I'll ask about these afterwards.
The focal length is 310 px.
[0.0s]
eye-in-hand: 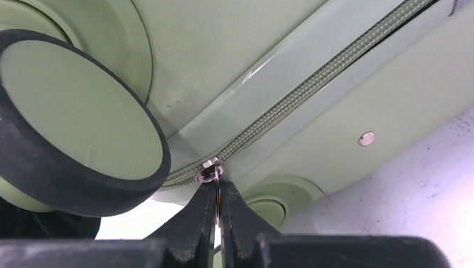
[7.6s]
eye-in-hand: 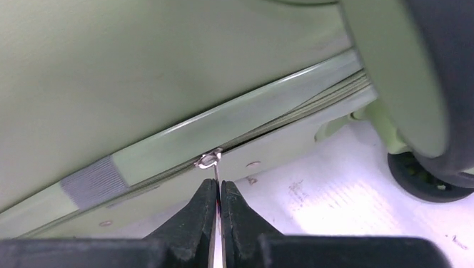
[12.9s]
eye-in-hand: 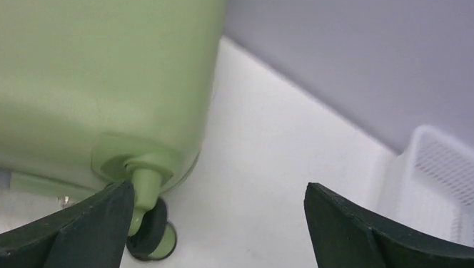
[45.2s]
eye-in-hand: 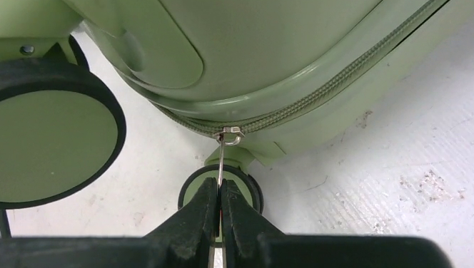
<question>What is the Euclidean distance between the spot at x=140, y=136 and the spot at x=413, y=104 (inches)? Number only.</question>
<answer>9.3</answer>
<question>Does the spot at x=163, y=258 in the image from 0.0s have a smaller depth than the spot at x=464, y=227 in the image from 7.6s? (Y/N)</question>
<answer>Y</answer>
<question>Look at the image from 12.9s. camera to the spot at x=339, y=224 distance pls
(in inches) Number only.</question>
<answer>4.0</answer>
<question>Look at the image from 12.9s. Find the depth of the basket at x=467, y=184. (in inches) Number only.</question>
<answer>23.1</answer>
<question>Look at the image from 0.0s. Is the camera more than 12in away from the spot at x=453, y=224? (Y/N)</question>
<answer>N</answer>
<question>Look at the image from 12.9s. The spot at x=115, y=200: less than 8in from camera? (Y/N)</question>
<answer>Y</answer>
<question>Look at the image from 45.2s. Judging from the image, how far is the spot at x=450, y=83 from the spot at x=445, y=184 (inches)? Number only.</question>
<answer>2.9</answer>
